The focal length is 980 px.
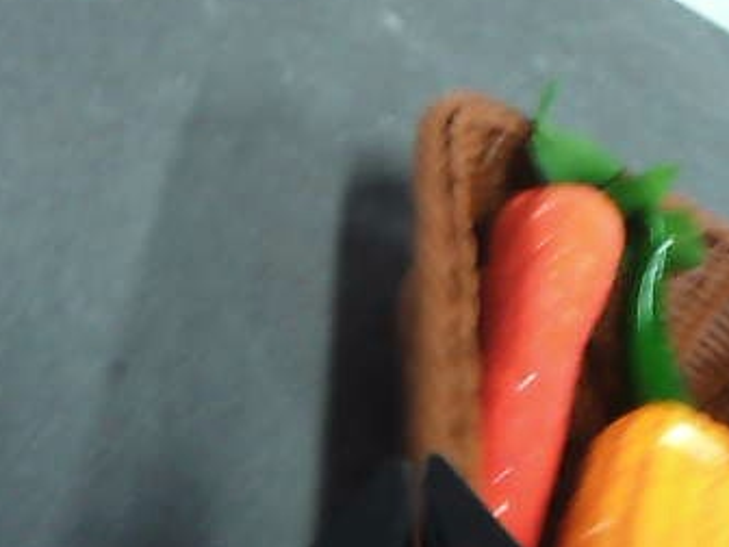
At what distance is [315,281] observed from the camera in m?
0.331

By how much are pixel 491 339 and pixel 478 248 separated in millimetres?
54

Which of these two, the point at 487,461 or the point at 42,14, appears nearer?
the point at 487,461

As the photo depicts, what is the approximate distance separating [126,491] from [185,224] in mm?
99

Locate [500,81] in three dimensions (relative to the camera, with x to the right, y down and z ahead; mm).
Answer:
(71, -101, 509)

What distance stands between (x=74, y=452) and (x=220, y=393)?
0.046 m

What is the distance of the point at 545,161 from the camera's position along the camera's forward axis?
1.054 ft

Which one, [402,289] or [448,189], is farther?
[402,289]

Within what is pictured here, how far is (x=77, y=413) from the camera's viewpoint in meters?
0.254

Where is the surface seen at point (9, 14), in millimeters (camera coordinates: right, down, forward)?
(-120, -89, 344)

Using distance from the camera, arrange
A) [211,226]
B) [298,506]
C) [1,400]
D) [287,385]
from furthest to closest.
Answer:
[211,226], [287,385], [298,506], [1,400]

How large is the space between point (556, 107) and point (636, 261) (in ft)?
0.673

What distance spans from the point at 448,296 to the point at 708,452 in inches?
3.51

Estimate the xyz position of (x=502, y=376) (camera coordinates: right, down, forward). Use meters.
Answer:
(0.039, 0.029, 0.276)

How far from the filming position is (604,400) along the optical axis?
1.119 feet

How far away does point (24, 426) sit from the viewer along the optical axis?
24.5 cm

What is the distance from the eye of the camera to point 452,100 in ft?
1.041

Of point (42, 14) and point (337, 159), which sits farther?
point (337, 159)

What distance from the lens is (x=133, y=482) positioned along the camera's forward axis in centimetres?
24.9

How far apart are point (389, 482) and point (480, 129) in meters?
0.222

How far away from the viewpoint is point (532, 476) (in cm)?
26.2

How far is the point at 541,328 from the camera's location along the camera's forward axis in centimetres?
28.2

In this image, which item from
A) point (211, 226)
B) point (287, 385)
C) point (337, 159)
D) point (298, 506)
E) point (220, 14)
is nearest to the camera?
point (298, 506)
